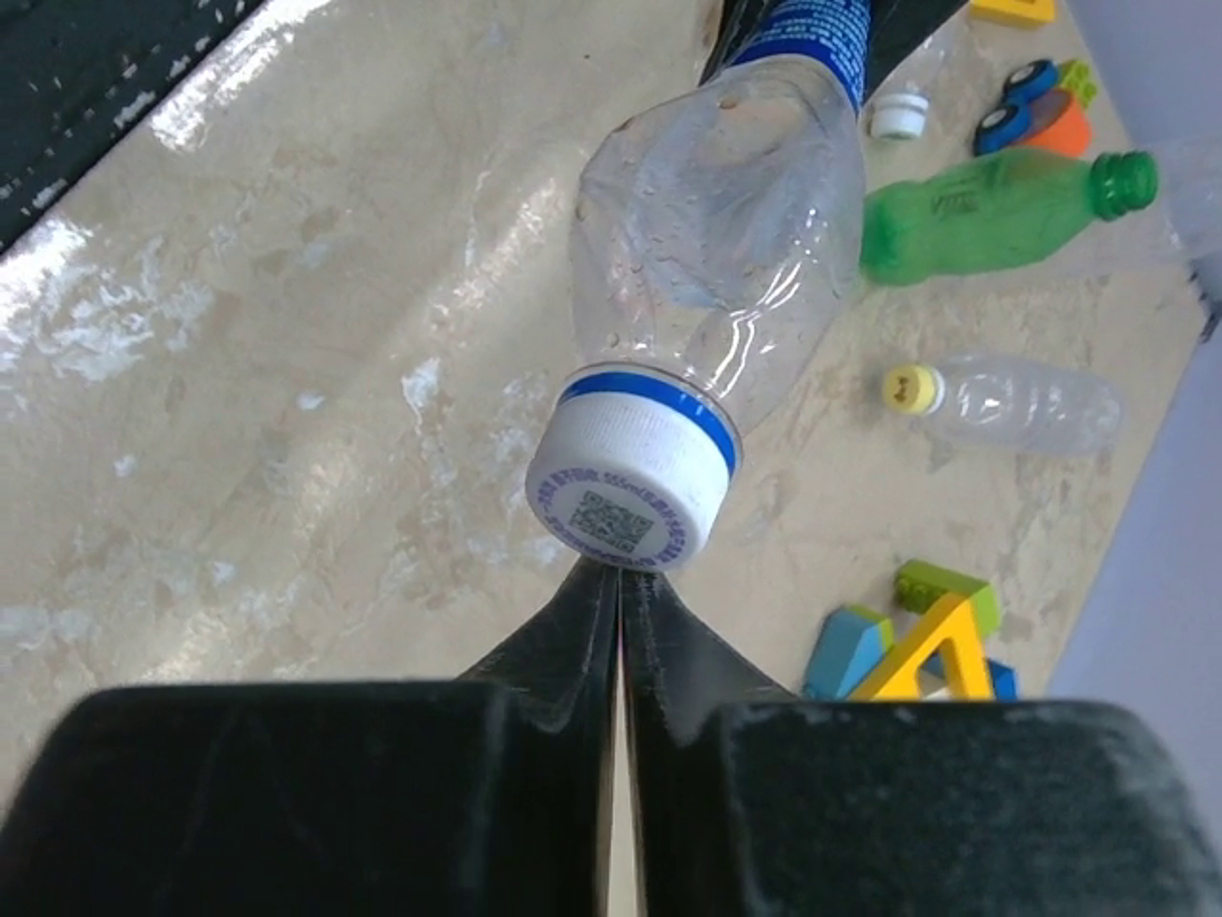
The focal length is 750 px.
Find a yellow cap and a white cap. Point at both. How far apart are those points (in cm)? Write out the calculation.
Yellow cap: at (909, 386), depth ≈ 44.9 cm
White cap: at (898, 119), depth ≈ 44.5 cm
Difference in the image plane ≈ 16.0 cm
Depth difference = 44.9 - 44.5 = 0.4 cm
Straight-line distance = √(difference in the image plane² + depth difference²) = √(16.0² + 0.4²) = 16.0 cm
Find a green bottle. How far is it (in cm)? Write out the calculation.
Position in the image: (999, 211)
Opposite edges: (990, 156), (1023, 264)
Size in pixels = √((1023 - 990)² + (264 - 156)²) = 113 px
Physical size ≈ 5.8 cm
Depth = focal length × physical size / size in pixels = 750 × 5.8 / 113 = 38.5 cm
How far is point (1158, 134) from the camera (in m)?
0.669
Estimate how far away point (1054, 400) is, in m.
0.494
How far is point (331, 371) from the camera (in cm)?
31.5
